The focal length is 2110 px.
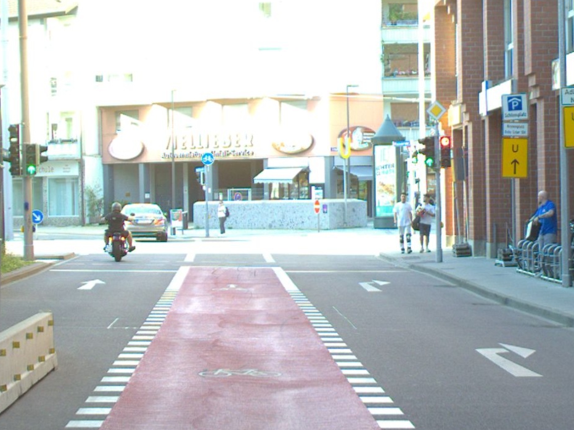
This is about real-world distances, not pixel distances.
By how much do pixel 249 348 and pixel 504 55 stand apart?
117 feet

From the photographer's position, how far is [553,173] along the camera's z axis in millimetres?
48137

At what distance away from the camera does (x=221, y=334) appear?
25.0 meters

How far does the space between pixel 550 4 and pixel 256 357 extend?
24.1 meters

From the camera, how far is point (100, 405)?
54.8ft

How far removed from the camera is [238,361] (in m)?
21.1

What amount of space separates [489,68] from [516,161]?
4497 millimetres

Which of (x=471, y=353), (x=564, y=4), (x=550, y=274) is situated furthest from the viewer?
(x=564, y=4)

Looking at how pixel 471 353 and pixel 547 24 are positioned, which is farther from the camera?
pixel 547 24

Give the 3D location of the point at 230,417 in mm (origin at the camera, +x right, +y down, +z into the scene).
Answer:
(-419, 1502, 15752)

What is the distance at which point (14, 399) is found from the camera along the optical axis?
49.4 feet

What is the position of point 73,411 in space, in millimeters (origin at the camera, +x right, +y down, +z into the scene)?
(-1624, 1490, 16075)

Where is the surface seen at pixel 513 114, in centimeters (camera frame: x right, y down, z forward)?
(578, -256, 5393)

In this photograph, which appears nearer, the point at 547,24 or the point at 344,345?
the point at 344,345

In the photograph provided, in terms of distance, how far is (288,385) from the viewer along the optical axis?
18.5 meters

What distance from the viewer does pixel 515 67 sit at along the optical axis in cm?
5392

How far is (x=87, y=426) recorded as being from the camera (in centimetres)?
1506

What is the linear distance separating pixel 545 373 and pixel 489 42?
38.4 metres

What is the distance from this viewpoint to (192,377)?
1935cm

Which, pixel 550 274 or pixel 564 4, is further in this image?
pixel 564 4

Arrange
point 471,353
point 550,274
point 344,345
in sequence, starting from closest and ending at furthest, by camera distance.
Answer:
point 471,353, point 344,345, point 550,274

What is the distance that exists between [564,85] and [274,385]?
2679cm

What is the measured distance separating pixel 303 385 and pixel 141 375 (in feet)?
5.37
